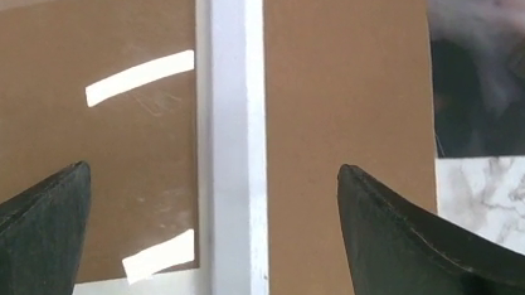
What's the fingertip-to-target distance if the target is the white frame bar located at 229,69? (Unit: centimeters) 11.6 centimeters
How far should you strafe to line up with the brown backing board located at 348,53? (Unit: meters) 0.079 meters right
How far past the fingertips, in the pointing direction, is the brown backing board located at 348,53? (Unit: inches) 6.0 inches
